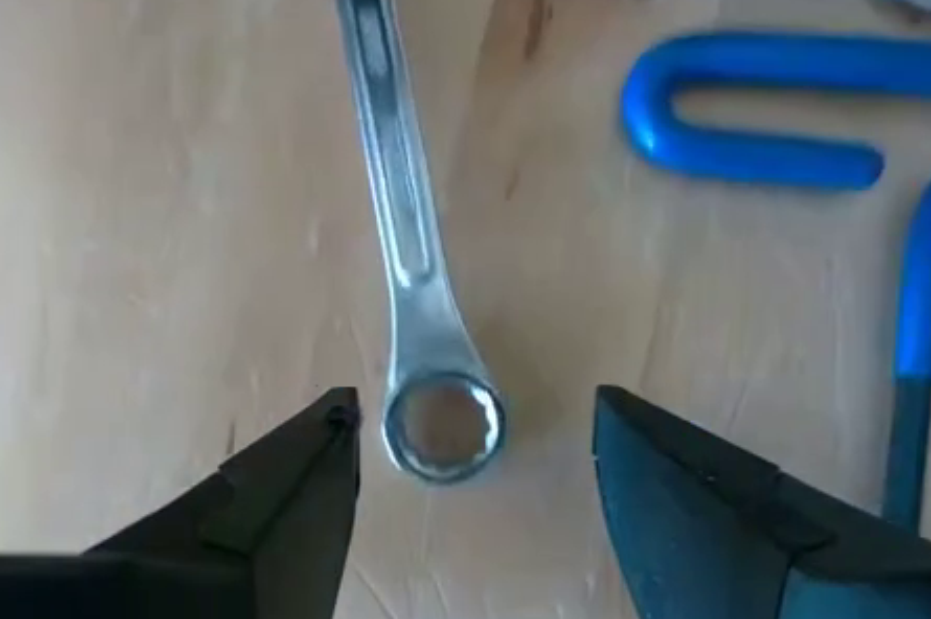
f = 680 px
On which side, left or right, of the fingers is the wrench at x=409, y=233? Left.
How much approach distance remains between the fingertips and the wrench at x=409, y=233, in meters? About 0.030 m.
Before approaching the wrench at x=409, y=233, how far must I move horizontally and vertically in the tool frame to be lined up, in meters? Left 0.013 m; up 0.023 m.
